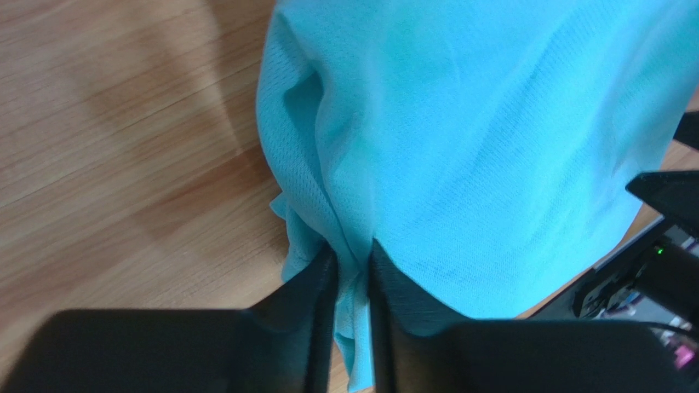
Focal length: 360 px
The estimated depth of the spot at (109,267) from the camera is 12 centimetres.
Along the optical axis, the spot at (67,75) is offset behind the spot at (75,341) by 6 centimetres.
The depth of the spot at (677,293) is 33 centimetres.
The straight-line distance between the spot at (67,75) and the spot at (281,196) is 7 centimetres.
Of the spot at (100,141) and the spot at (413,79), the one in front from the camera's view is the spot at (100,141).
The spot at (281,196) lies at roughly 13 centimetres from the camera.
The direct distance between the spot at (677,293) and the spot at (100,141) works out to 47 centimetres.
